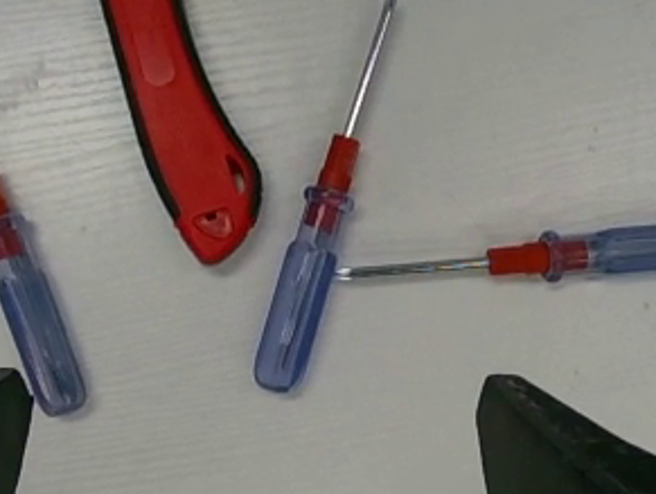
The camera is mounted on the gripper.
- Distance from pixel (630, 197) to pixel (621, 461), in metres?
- Approx. 0.278 metres
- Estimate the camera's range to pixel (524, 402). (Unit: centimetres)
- Approx. 12.7 centimetres
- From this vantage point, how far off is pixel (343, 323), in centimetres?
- Approx. 35.3 centimetres
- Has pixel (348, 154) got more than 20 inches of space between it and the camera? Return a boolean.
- False
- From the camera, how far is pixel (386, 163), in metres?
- Approx. 0.358 metres
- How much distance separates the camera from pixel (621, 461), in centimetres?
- Approx. 10.2 centimetres
